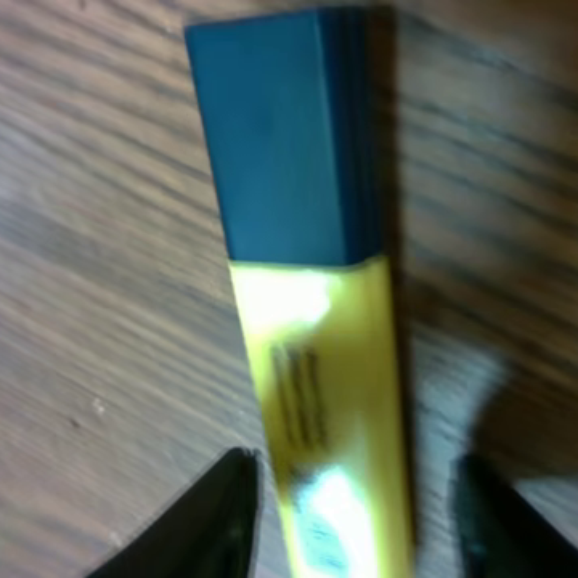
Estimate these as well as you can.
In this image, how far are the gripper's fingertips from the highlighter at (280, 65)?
approximately 70 millimeters

